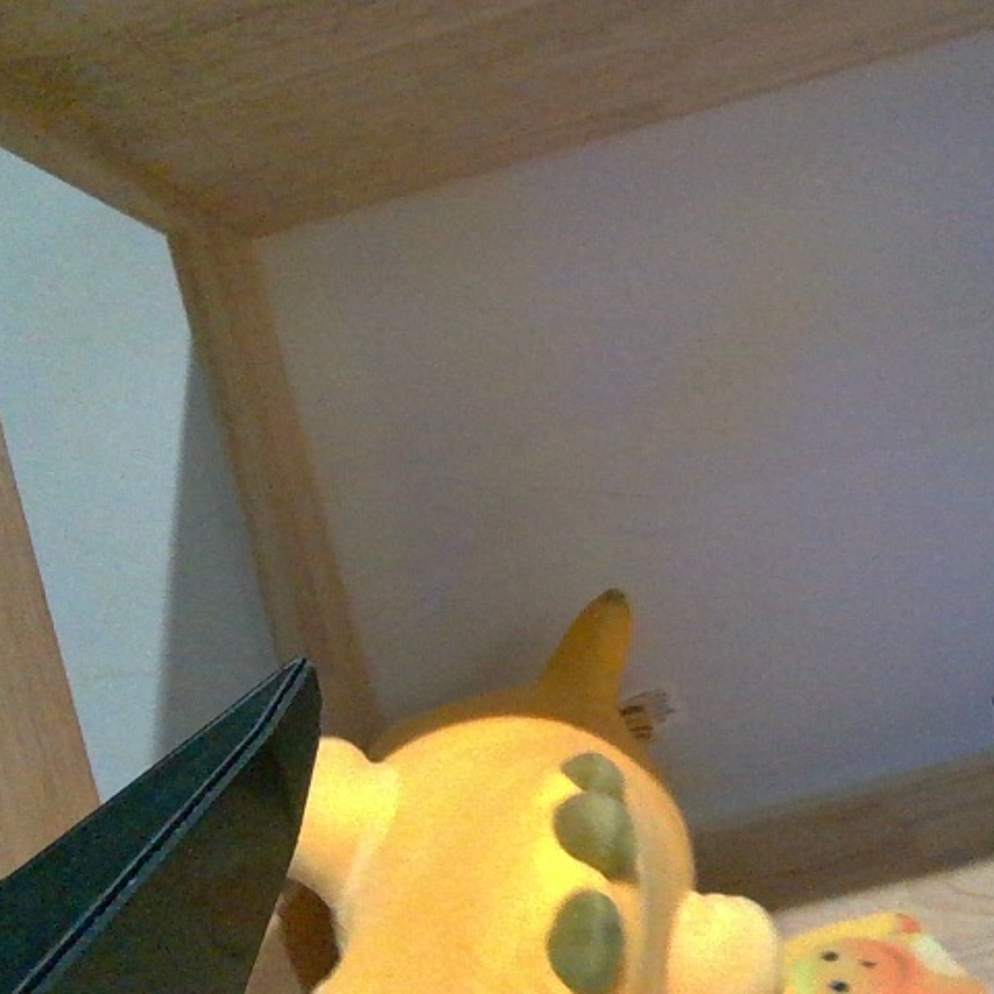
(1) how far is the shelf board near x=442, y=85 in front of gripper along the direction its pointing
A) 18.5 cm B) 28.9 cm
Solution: B)
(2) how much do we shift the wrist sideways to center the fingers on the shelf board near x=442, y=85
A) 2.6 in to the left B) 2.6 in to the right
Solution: A)
